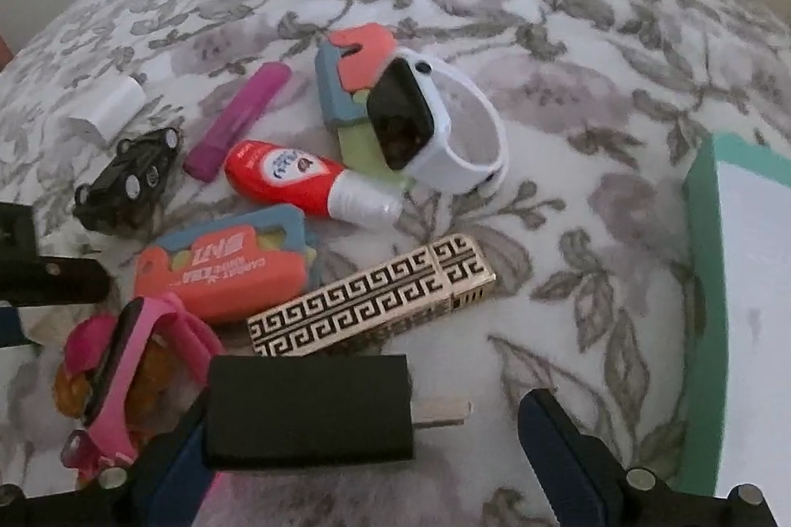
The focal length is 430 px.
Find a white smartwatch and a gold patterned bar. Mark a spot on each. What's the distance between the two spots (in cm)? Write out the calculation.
White smartwatch: pixel (436, 129), depth ≈ 12.8 cm
Gold patterned bar: pixel (444, 275), depth ≈ 13.0 cm
Gap across the image ≈ 4.6 cm
Depth gap = 13.0 - 12.8 = 0.2 cm
Straight-line distance = sqrt(gap across the image^2 + depth gap^2) = sqrt(4.6^2 + 0.2^2) = 4.6 cm
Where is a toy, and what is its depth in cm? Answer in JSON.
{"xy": [122, 197], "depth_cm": 15.9}
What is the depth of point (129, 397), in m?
0.11
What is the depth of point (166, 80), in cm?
24.3
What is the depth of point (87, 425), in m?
0.09
